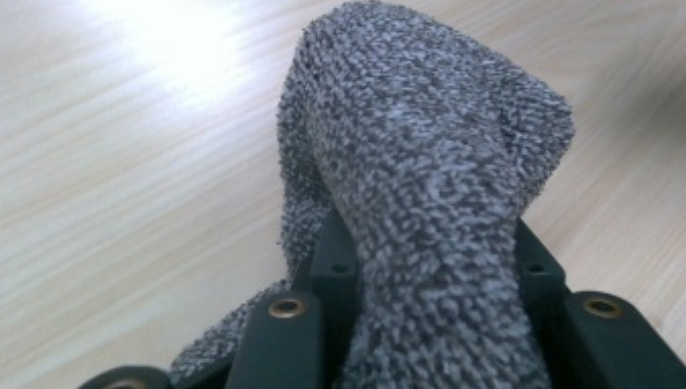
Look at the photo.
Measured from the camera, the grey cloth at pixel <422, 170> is 72 millimeters away.
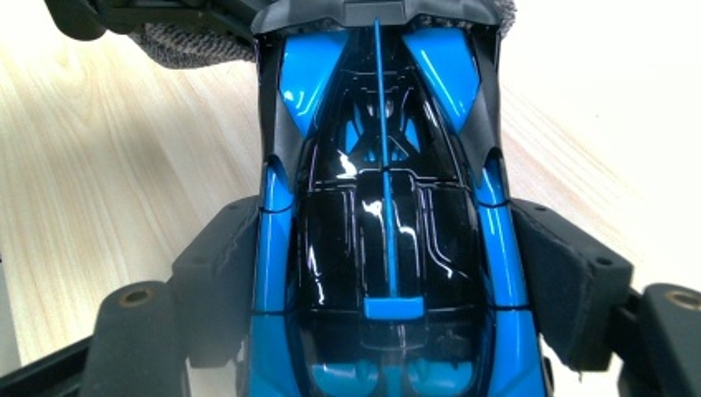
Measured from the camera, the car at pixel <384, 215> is 80 millimeters away.
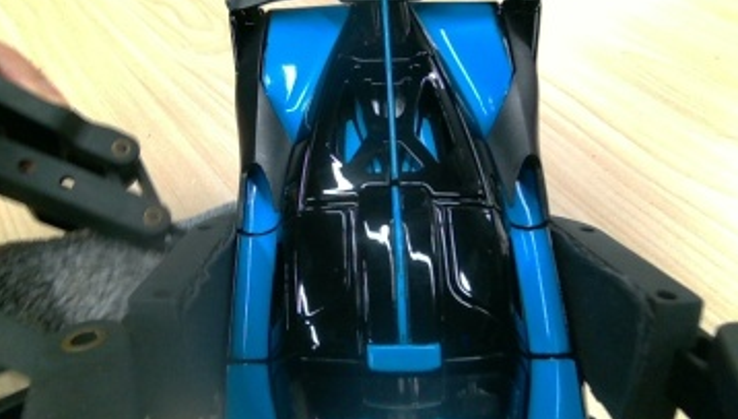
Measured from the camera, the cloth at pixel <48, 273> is 114 millimeters away.
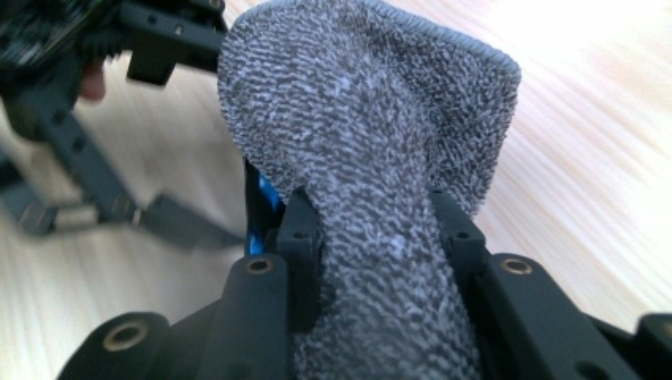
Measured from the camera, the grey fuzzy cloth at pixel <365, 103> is 92 millimeters away.
